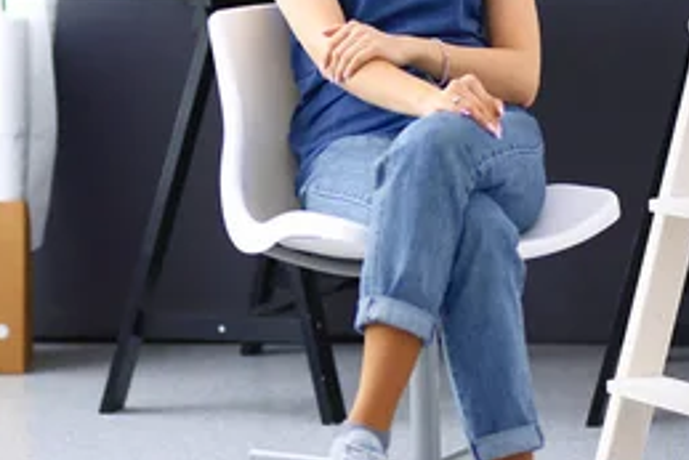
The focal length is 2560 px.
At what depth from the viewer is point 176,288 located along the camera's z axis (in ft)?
18.0

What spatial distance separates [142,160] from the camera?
5.44m

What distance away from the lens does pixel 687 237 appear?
4116 mm

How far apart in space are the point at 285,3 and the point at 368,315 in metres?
0.59

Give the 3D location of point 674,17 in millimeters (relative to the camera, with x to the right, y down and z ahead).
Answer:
(676, -438, 5306)

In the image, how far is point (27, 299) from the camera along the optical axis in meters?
5.12

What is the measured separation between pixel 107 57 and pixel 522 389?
2.13 m

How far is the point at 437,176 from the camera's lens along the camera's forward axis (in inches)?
137

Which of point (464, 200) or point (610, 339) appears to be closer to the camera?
point (464, 200)

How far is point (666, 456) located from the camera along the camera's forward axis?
4.42 meters

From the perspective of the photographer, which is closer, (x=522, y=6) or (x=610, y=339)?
(x=522, y=6)

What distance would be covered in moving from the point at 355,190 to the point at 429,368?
30 cm

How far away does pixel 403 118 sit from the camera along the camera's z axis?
12.5ft

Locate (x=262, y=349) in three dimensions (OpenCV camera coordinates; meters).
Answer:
(-0.17, 0.25, 5.38)

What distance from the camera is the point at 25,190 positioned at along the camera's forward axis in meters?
5.13

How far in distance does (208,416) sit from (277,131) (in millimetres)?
934

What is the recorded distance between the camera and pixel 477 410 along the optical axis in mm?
3514

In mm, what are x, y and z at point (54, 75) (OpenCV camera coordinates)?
(-609, -324, 5362)

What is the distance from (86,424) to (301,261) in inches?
40.8

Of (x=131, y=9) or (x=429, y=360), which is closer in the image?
(x=429, y=360)

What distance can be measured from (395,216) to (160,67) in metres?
2.03
